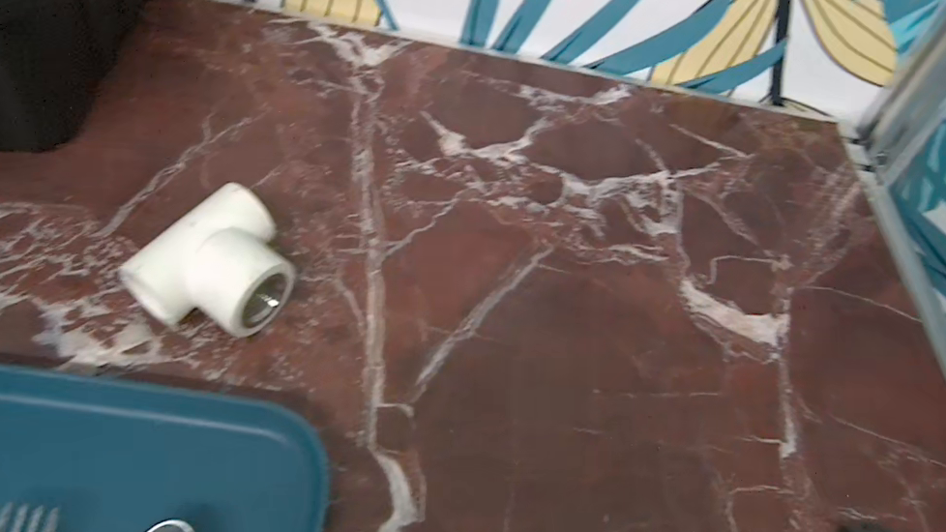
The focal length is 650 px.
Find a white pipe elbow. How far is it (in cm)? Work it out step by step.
Location: (210, 265)
Opposite edges: (176, 222), (259, 328)
Apparent size = √((259 − 176)² + (328 − 222)²) = 135 px
Actual size ≈ 5.9 cm
Distance from the camera = focal length × actual size ÷ apparent size = 650 × 5.9 ÷ 135 = 28.4 cm
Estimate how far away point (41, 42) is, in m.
0.318
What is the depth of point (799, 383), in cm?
35.8
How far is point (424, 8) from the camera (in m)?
0.510
